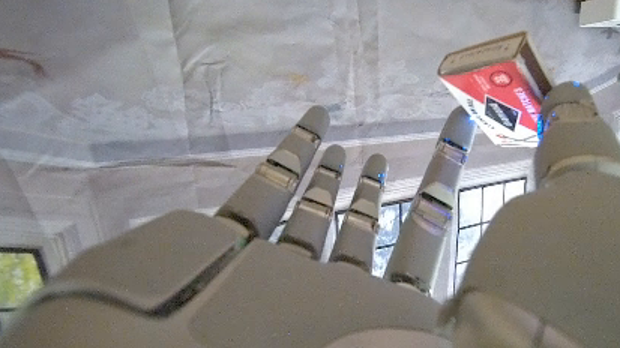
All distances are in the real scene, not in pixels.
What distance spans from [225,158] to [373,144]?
0.682 feet

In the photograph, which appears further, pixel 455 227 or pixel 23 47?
pixel 455 227

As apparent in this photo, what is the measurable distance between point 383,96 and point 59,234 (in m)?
0.431

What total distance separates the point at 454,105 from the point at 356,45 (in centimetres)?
19.1

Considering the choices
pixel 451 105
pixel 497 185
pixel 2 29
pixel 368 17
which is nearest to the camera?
pixel 2 29

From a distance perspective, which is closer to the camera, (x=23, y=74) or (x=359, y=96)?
(x=23, y=74)

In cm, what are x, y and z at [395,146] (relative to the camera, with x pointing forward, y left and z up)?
(51.1, -13.7, 4.0)

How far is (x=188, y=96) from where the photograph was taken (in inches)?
17.34

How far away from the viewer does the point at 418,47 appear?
0.506 metres

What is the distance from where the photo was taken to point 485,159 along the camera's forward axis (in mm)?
563

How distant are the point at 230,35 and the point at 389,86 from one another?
0.742 ft

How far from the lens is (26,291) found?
438mm

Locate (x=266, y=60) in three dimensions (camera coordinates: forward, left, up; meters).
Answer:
(0.456, 0.051, 0.135)

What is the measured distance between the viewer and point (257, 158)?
465 millimetres

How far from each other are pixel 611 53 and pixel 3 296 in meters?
1.095

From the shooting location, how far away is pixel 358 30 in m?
0.482

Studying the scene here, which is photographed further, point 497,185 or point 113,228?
point 497,185

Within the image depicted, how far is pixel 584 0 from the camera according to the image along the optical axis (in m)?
0.589

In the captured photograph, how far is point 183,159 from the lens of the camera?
44.6 centimetres

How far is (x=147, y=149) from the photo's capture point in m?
0.436

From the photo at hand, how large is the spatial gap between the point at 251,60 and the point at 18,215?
0.295 metres

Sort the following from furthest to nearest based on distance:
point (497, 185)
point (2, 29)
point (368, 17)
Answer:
point (497, 185) → point (368, 17) → point (2, 29)

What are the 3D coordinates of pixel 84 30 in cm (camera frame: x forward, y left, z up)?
(40.8, 23.1, 13.9)
